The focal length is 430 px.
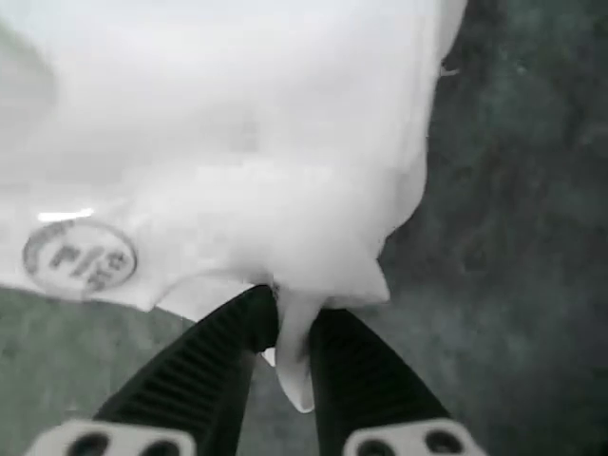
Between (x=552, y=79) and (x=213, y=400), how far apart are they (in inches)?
4.17

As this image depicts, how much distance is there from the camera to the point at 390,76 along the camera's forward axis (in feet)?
0.324

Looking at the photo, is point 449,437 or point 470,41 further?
point 470,41

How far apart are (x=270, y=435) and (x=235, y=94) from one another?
0.442ft

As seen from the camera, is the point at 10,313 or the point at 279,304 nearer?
the point at 279,304

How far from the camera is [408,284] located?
0.444 feet

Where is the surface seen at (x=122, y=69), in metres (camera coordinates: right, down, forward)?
(-0.045, -0.037, 0.102)

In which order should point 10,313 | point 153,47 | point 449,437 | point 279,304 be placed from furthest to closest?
point 10,313 > point 279,304 > point 153,47 > point 449,437

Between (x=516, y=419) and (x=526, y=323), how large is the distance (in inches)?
1.86

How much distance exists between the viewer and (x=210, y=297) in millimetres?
132

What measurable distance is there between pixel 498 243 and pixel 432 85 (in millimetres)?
53

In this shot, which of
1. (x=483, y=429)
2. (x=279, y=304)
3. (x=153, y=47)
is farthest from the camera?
(x=483, y=429)

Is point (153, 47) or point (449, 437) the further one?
point (153, 47)

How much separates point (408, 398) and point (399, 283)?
0.173 ft

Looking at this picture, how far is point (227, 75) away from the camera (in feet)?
0.331

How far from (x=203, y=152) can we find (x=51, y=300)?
3.12 inches

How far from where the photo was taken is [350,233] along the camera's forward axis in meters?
0.117

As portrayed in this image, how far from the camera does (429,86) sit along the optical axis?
102 millimetres

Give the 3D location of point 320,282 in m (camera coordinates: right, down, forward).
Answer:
(0.002, 0.015, 0.121)

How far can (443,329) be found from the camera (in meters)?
0.143

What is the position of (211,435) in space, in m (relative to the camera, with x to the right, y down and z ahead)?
(-0.018, 0.037, 0.076)

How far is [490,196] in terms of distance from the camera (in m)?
0.119

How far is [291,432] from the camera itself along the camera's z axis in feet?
0.561
